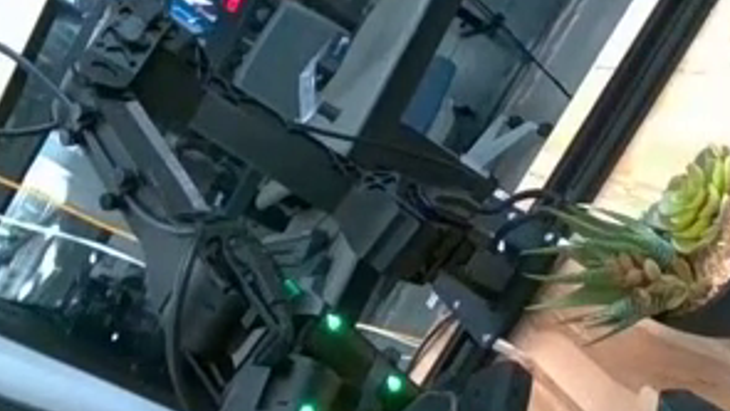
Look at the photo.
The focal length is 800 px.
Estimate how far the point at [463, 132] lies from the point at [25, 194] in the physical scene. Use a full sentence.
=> The real-world distance between the point at [25, 194] and the point at [463, 132] is approximately 1.84 m.
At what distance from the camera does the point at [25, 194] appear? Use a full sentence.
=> The distance from the camera to the point at [25, 194] is 3.56 m.
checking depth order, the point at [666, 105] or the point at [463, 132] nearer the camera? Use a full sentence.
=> Of the point at [666, 105] and the point at [463, 132], the one in front from the camera's view is the point at [666, 105].
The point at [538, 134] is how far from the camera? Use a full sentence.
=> In this image, the depth of the point at [538, 134] is roughly 3.36 m.
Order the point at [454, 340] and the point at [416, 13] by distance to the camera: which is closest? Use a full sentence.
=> Of the point at [454, 340] and the point at [416, 13], the camera is closer to the point at [454, 340].
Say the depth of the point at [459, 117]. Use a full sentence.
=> The scene depth at the point at [459, 117] is 3.61 m.
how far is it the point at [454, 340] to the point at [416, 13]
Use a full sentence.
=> Taking depth into account, the point at [454, 340] and the point at [416, 13] are 0.68 m apart.
